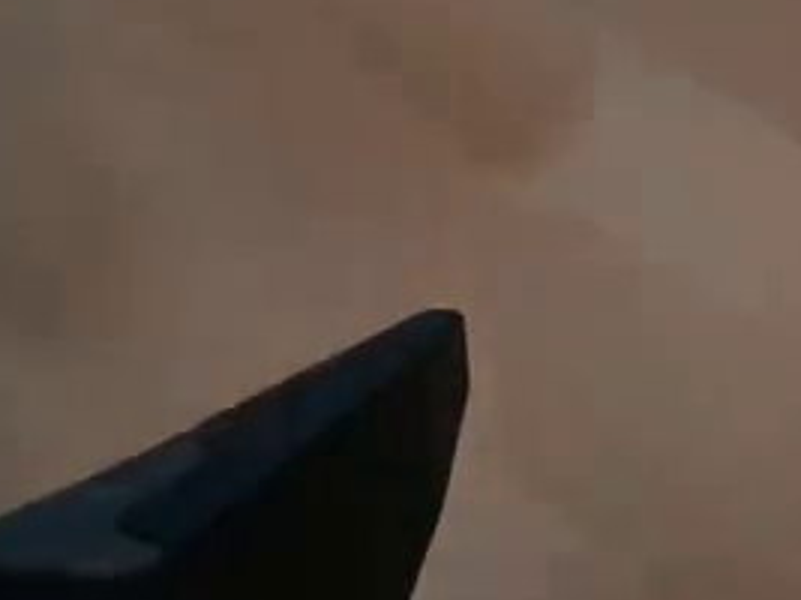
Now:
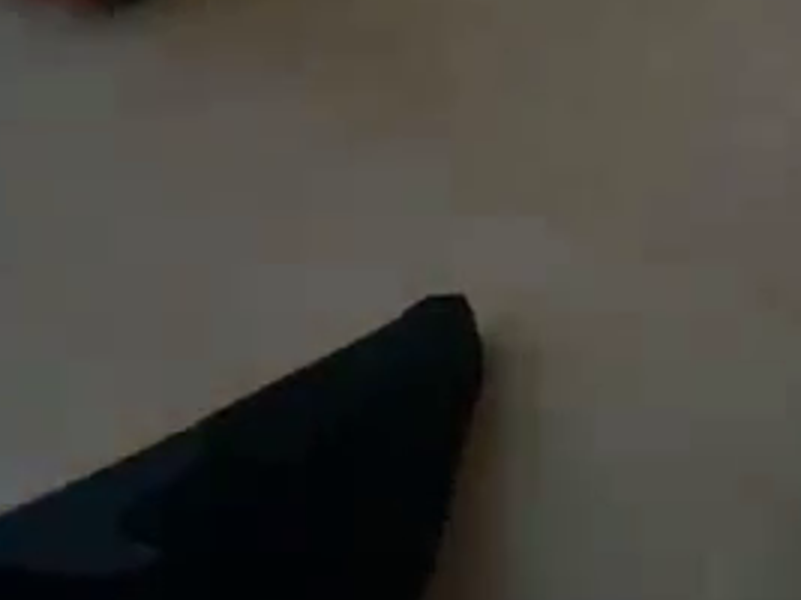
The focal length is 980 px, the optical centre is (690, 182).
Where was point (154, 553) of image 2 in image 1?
on the gripper
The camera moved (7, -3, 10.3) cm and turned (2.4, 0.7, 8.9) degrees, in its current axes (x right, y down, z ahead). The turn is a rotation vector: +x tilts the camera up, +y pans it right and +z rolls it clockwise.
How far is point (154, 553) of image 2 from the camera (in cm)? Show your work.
Same point in image 1: it moves with the camera, so can't triangulate
Depth by eye ≈ 5.7 cm
